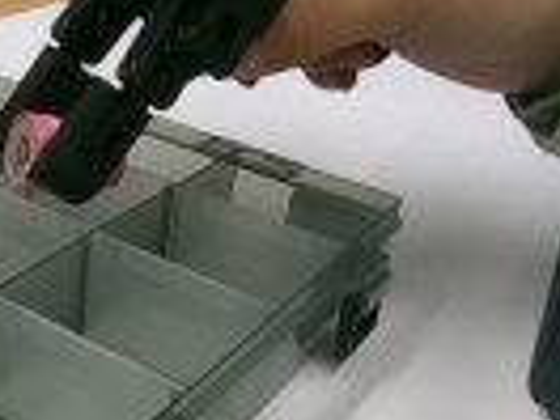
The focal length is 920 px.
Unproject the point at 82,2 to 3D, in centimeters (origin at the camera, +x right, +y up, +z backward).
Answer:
(-6.6, 7.1, -30.9)

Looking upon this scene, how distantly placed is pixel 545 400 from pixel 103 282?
200 mm

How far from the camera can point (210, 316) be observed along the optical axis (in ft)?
0.884

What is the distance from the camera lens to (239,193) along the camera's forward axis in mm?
361

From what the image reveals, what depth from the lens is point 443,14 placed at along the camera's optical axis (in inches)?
12.30

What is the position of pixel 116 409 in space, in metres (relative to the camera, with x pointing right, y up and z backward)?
(-0.041, -0.051, -0.230)

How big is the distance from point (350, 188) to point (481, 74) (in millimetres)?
57

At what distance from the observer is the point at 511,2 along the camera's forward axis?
12.50 inches

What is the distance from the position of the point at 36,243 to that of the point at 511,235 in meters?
0.225

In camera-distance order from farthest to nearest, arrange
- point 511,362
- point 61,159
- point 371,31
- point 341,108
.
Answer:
point 341,108 → point 511,362 → point 371,31 → point 61,159

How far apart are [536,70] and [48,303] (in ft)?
0.591

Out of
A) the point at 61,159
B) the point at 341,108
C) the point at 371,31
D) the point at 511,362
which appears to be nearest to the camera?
the point at 61,159

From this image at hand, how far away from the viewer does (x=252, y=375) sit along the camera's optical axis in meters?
0.255

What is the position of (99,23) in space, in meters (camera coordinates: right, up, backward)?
(-0.062, 0.065, -0.318)

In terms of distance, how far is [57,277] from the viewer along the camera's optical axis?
27.1cm

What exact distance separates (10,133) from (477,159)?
273mm

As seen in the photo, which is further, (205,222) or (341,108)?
(341,108)

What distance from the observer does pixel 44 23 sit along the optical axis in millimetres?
590

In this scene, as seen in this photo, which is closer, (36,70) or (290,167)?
(36,70)

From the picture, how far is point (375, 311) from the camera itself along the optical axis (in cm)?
32.4

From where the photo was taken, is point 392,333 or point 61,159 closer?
point 61,159

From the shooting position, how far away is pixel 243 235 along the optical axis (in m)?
0.313
